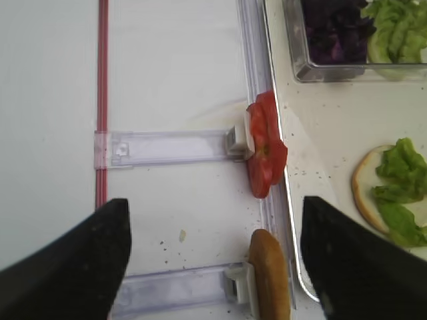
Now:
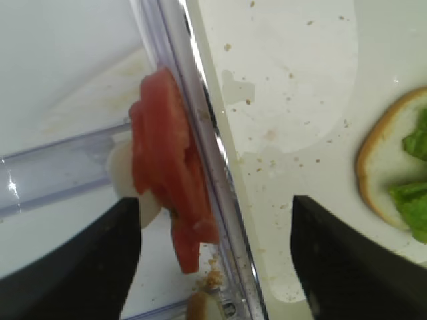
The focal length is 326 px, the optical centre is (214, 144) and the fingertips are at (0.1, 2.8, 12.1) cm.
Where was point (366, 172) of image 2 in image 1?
[357, 183]
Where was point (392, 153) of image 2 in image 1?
[370, 174]
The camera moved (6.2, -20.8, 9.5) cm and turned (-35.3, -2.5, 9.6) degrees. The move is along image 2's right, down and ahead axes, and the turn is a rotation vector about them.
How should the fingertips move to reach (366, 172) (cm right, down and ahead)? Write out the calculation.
Same point in image 1: (357, 183)
Lens distortion: small
Without the rotation = (357, 183) rotated by (35.3, 2.5, -9.6) degrees = (385, -67)
Parallax in y = -67 − 172 = -239 px
Pixels from centre = -67 − 144 = -211 px
Depth = (focal length × move down − pixels from centre × move ahead) / parallax = (326 × (-20.8) − (-211) × 9.5) / (-239) = (-6780.8 − (-2004.5)) / (-239) = -4776.3 / (-239) = 20.0 cm
Right of the camera = (x − centre x) × depth / focal length = (366 − 214) × 20.0 / 326 = 9.3 cm
Down from the camera = (y − centre y) × depth / focal length = (172 − 144) × 20.0 / 326 = 1.7 cm
From the fingertips = (right, down, depth) − fingertips = (9.3, 1.7, 20.0) − (0.1, 2.8, 12.1) = (9.2, -1.1, 7.9) cm
Would the fingertips close on that exact spot? no
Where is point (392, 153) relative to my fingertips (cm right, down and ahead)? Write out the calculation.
Same point in image 1: (370, 174)
Lens distortion: small
Without the rotation = (370, 174) rotated by (35.3, 2.5, -9.6) degrees = (403, -82)
Parallax in y = -82 − 153 = -235 px
Pixels from centre = -82 − 144 = -226 px
Depth = (focal length × move down − pixels from centre × move ahead) / parallax = (326 × (-20.8) − (-226) × 9.5) / (-235) = (-6780.8 − (-2147)) / (-235) = -4633.8 / (-235) = 19.7 cm
Right of the camera = (x − centre x) × depth / focal length = (392 − 214) × 19.7 / 326 = 10.8 cm
Down from the camera = (y − centre y) × depth / focal length = (153 − 144) × 19.7 / 326 = 0.5 cm
From the fingertips = (right, down, depth) − fingertips = (10.8, 0.5, 19.7) − (0.1, 2.8, 12.1) = (10.7, -2.3, 7.6) cm
Would the fingertips close on that exact spot? no
